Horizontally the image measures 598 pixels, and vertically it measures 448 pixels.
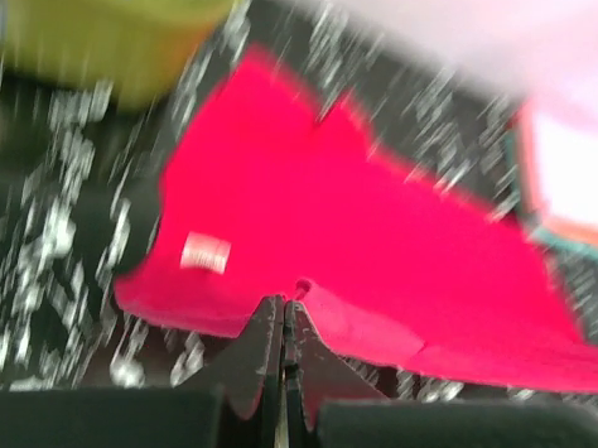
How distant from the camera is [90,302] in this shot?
1.400 feet

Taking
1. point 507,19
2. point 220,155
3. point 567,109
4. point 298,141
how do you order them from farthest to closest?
1. point 567,109
2. point 507,19
3. point 298,141
4. point 220,155

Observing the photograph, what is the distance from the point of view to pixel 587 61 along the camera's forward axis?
30.57 inches

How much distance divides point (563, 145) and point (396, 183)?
41.0 centimetres

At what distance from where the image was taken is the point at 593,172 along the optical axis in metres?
0.86

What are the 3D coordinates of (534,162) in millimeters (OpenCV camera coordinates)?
(378, -99, 797)

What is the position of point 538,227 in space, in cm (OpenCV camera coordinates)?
(37.2, 0.6, 76.8)

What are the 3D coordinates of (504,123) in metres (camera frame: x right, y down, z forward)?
(0.354, -0.174, 0.860)

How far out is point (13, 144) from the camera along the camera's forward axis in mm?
441

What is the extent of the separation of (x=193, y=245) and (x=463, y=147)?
497 mm

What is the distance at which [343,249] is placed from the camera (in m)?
0.51

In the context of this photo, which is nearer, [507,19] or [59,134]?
[59,134]

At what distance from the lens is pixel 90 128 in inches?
19.05

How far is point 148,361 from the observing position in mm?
434

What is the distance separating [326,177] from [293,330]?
433mm

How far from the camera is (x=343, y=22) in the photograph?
0.73 meters

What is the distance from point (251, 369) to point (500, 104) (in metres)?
0.89

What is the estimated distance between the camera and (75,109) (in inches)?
19.00

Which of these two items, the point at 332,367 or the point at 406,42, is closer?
the point at 332,367

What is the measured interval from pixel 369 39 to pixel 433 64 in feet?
0.41

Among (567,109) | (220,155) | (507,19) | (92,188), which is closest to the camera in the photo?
(92,188)

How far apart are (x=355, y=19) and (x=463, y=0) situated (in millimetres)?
150

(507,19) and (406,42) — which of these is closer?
(507,19)
